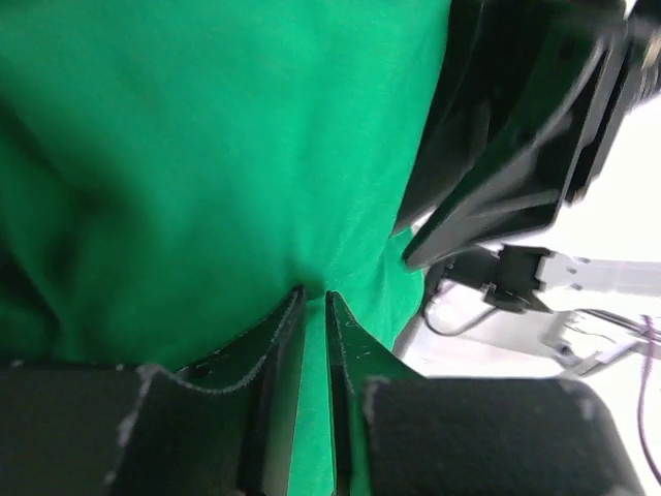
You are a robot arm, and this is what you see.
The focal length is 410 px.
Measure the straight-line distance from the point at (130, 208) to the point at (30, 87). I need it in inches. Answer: 1.2 inches
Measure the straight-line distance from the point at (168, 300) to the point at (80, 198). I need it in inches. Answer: 1.3 inches
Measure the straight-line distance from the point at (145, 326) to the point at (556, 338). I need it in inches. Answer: 44.2 inches
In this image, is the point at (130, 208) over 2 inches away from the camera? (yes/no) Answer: Yes
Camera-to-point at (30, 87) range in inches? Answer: 3.0 inches
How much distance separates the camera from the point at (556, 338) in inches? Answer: 40.0 inches
